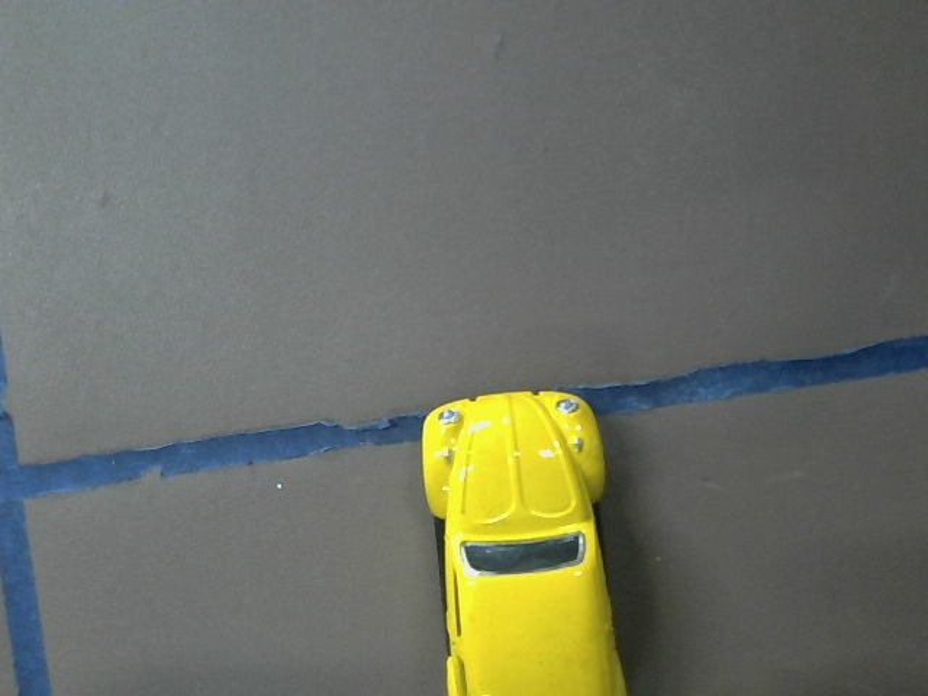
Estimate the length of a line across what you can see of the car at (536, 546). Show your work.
Real size ~ 3.9 cm
Opposite edges: (440, 555), (597, 541)
Size in the image = sqrt((597 - 440)**2 + (555 - 541)**2) = 158 px
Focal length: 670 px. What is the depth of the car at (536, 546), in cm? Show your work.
Depth = focal length * real size / size in the image = 670 * 3.9 / 158 = 16.5 cm
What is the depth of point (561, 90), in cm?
19.7
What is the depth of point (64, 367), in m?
0.198
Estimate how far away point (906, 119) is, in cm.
19.4
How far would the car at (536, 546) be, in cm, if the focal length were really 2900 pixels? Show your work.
Depth = focal length * real size / size in the image = 2900 * 3.9 / 158 = 71.6 cm
